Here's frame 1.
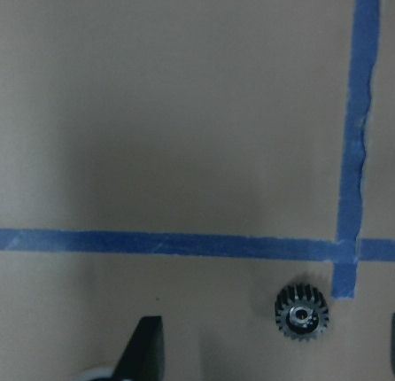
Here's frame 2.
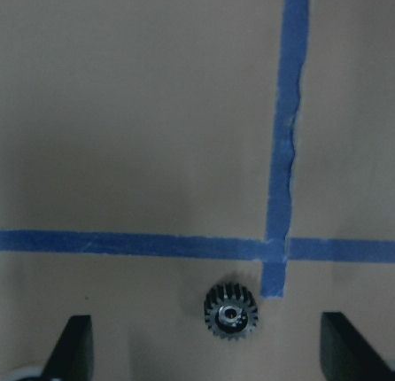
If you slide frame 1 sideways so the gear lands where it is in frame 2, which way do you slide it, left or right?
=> left
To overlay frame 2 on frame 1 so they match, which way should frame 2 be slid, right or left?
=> right
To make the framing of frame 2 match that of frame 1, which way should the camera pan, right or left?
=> left
